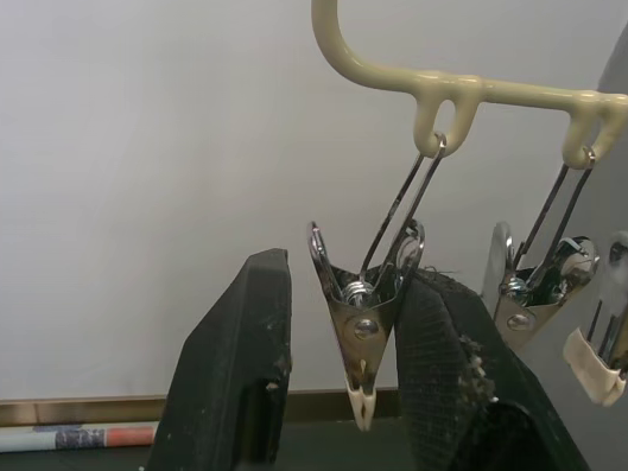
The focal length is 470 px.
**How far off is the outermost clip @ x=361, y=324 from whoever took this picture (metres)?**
That's 0.103 meters.

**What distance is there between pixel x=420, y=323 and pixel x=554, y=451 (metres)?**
My estimate is 0.032 meters.

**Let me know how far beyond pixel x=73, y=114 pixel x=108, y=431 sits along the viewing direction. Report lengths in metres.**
My estimate is 0.218 meters.

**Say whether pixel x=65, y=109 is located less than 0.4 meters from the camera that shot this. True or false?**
false

